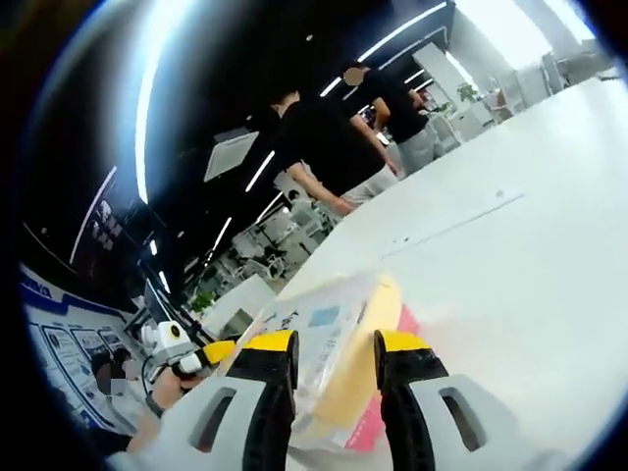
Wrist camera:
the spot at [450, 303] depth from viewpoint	196 mm
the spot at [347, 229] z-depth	853 mm
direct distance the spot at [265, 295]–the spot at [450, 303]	2009 mm
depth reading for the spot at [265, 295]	1962 mm
